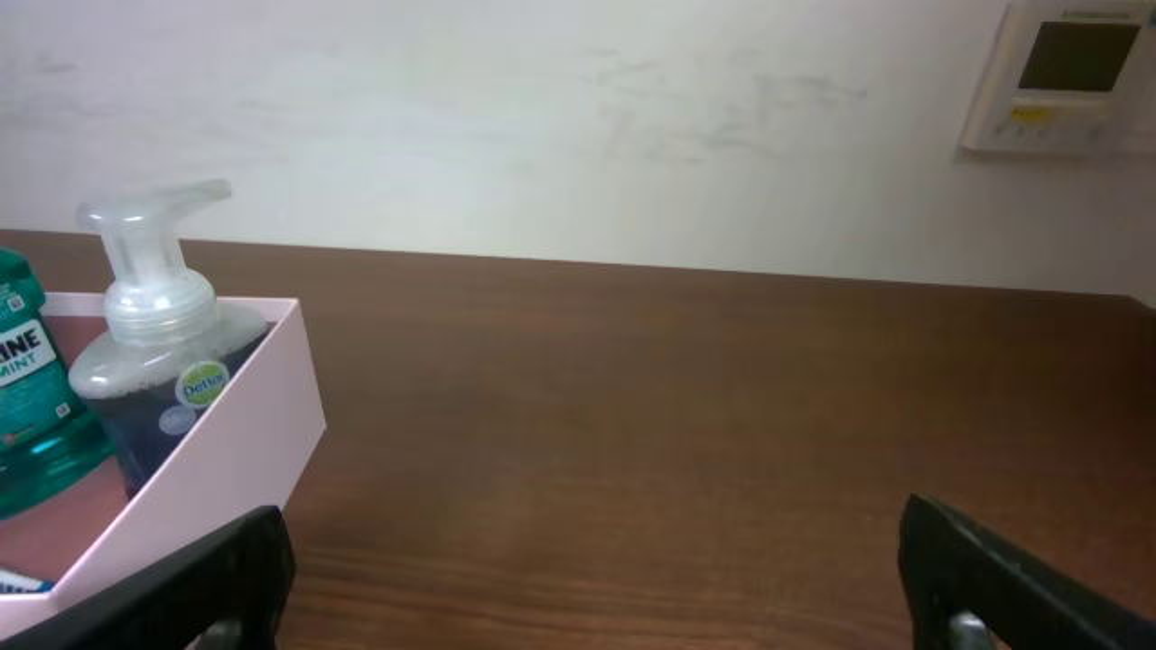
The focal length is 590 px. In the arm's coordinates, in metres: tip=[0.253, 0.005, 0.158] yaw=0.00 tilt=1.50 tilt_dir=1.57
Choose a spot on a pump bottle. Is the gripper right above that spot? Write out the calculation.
Pump bottle: pixel (154, 343)
Going straight down, the gripper lands: below the picture
Gap right in the picture ≈ -0.182 m
Gap up in the picture ≈ 0.151 m
Picture right, in the arm's axes = (cos(yaw), sin(yaw)) = (cos(0.00), sin(0.00)) = (1.000, 0.000)
Picture up, in the arm's axes = (-sin(yaw), cos(yaw)) = (0.000, 1.000)
Move = gap right × picture right + gap up × picture up = -0.182 × (1.000, 0.000) + 0.151 × (0.000, 1.000) = (-0.182, 0.151) m
Goal = tip + move = (0.253, 0.005) + (-0.182, 0.151) = (0.071, 0.156) m
Distance to move = √((-0.182)² + 0.151²) = 0.236 m
Lined up (within 0.02 m)? 0.236 ≥ 0.02, so no
